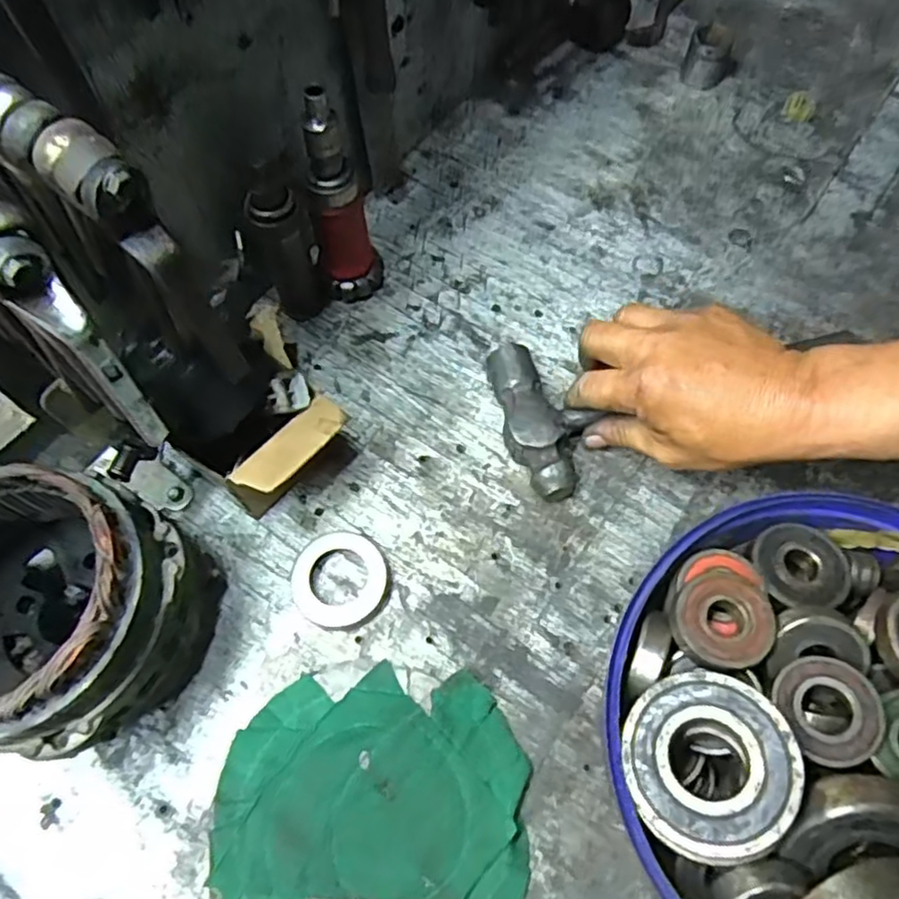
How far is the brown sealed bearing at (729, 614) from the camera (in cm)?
31.9
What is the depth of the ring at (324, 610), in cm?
41.0
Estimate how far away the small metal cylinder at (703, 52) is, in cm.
58.4
